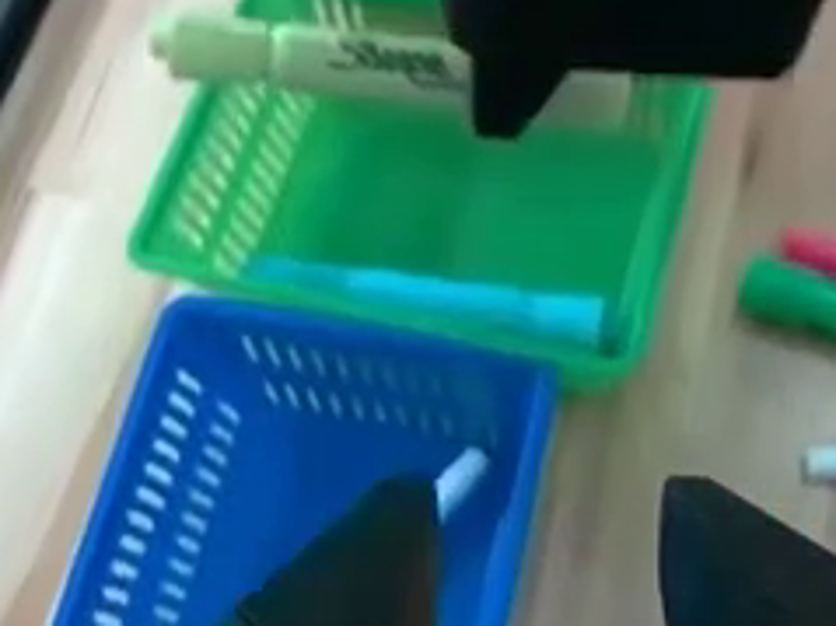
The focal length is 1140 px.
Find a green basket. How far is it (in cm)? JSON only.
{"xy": [306, 180], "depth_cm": 39.7}
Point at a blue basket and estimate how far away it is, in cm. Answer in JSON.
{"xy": [299, 407], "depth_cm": 35.8}
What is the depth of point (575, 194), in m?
0.381
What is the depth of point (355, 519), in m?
0.092
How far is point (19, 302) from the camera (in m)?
0.400
